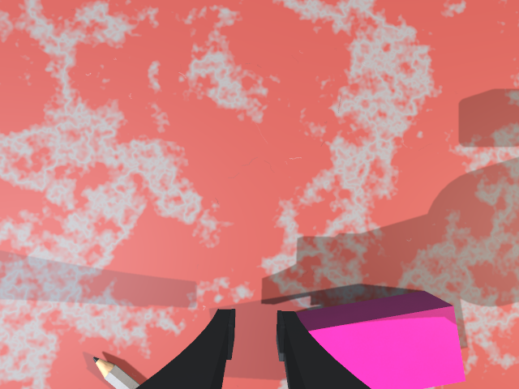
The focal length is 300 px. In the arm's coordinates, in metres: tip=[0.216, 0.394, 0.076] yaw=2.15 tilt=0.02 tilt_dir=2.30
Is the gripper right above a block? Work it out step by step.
Block: at (392, 340)
Where the gripper would land: (254, 302)
Offset right in the image ≈ 0.067 m
Offset up in the image ≈ -0.008 m
Image right, in the arm's axes = (cos(yaw), sin(yaw)) = (cos(2.15), sin(2.15)) = (-0.547, 0.837)
Image up, in the arm's axes = (-sin(yaw), cos(yaw)) = (-0.837, -0.547)
Move = offset right × image right + offset up × image up = 0.067 × (-0.547, 0.837) + (-0.008) × (-0.837, -0.547) = (-0.030, 0.060) m
Target = tip + move = (0.216, 0.394) + (-0.030, 0.060) = (0.186, 0.454) m
Length of the move = √((-0.030)² + 0.060²) = 0.067 m
Lined up (within 0.02 m)? 0.067 ≥ 0.02, so no
